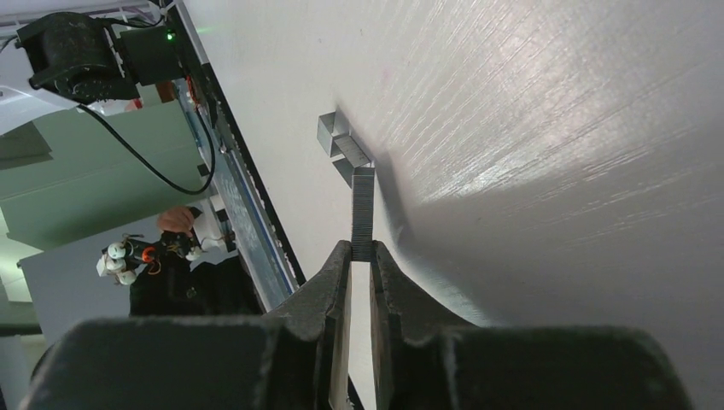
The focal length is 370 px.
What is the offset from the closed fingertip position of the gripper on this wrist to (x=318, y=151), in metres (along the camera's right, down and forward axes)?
(-0.022, -0.045, 0.039)

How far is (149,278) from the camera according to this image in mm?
1034

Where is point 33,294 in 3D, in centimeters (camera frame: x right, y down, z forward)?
(-152.0, 40.8, 166.6)

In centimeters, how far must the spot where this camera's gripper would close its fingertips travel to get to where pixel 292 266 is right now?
24.7

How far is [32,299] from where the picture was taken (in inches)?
65.26

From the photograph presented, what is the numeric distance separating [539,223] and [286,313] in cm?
5.9

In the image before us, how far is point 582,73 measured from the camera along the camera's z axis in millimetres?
61

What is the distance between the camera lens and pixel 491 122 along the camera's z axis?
0.270 feet

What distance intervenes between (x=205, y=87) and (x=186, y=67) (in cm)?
5.2

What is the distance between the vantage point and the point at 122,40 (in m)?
0.418

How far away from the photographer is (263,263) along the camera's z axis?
22.50 inches

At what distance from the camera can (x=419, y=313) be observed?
0.078 metres

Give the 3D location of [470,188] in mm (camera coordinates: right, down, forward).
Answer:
(28, -4, 97)

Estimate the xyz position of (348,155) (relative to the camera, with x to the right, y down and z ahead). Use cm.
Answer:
(-0.7, -1.9, 14.5)

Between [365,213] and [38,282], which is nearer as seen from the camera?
[365,213]

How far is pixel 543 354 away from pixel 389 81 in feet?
0.310

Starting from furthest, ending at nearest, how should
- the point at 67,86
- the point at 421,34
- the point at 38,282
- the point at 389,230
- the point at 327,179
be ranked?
the point at 38,282 → the point at 67,86 → the point at 327,179 → the point at 389,230 → the point at 421,34

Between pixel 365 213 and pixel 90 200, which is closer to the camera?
pixel 365 213

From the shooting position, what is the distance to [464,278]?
11.4 centimetres

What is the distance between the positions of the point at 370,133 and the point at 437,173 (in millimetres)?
36

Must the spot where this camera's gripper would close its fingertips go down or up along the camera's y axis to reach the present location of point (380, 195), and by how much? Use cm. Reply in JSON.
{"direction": "up", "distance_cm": 2.1}

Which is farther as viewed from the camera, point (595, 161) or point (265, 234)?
point (265, 234)

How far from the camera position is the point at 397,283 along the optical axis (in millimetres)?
97

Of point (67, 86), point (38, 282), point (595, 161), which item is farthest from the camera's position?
point (38, 282)

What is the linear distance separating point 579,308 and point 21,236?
2.262 m

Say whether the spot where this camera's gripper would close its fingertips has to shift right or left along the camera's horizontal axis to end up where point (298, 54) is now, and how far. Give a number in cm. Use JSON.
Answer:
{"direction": "left", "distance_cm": 2.8}

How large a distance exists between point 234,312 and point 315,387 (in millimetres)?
1140
